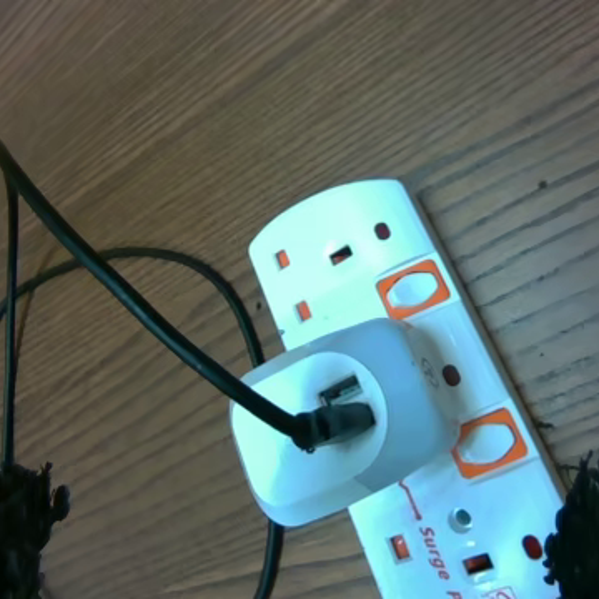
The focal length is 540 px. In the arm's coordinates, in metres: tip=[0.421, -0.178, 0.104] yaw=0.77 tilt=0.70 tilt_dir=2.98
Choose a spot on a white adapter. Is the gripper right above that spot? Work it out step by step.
White adapter: at (406, 423)
Going straight down, the gripper lands at: (405, 449)
Offset right in the picture: about 0.001 m
Offset up in the picture: about 0.007 m
Picture right, in the arm's axes = (cos(yaw), sin(yaw)) = (cos(0.77), sin(0.77)) = (0.718, 0.696)
Picture up, in the arm's axes = (-sin(yaw), cos(yaw)) = (-0.696, 0.718)
Move = offset right * picture right + offset up * picture up = 0.001 * (0.718, 0.696) + 0.007 * (-0.696, 0.718) = (-0.004, 0.006) m
Goal = tip + move = (0.421, -0.178) + (-0.004, 0.006) = (0.417, -0.172) m
Distance to move = sqrt((-0.004)^2 + 0.006^2) = 0.007 m
Lined up (within 0.02 m)? 0.007 < 0.02, so yes
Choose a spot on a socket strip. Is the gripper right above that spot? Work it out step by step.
Socket strip: at (316, 235)
Going straight down, the gripper lands at: (405, 449)
Offset right in the picture: about -0.043 m
Offset up in the picture: about 0.069 m
Picture right, in the arm's axes = (cos(yaw), sin(yaw)) = (cos(0.77), sin(0.77)) = (0.718, 0.696)
Picture up, in the arm's axes = (-sin(yaw), cos(yaw)) = (-0.696, 0.718)
Move = offset right * picture right + offset up * picture up = -0.043 * (0.718, 0.696) + 0.069 * (-0.696, 0.718) = (-0.079, 0.020) m
Goal = tip + move = (0.421, -0.178) + (-0.079, 0.020) = (0.342, -0.158) m
Distance to move = sqrt((-0.079)^2 + 0.020^2) = 0.081 m
Lined up (within 0.02 m)? 0.081 >= 0.02, so no
